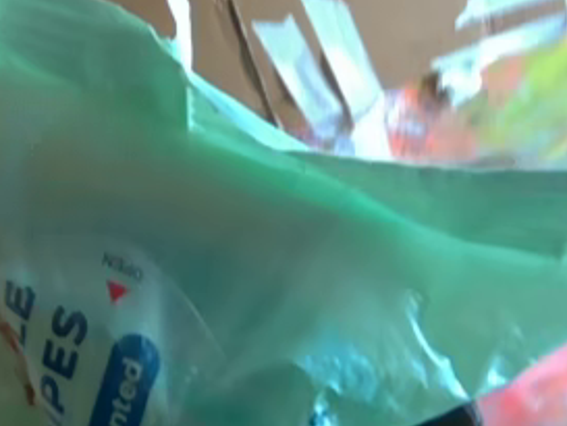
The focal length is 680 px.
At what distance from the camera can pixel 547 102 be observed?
120.3 centimetres

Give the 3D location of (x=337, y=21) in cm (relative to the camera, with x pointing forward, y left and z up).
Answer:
(96.2, -7.0, 26.4)

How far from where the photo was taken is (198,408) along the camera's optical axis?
68 mm

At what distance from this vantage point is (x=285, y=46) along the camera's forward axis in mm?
963

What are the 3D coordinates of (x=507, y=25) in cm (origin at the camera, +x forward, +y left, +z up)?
(107.2, -32.1, 27.6)

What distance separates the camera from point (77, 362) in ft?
0.221

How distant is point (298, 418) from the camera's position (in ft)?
0.220

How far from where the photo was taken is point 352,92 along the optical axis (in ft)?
3.466

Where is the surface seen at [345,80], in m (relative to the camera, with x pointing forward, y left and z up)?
(1.035, -0.087, 0.197)

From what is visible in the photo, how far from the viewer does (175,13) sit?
34.16 inches

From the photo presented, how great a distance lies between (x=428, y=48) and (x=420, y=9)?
7.1cm

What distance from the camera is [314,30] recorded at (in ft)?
3.149

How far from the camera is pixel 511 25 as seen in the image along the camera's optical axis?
1071mm
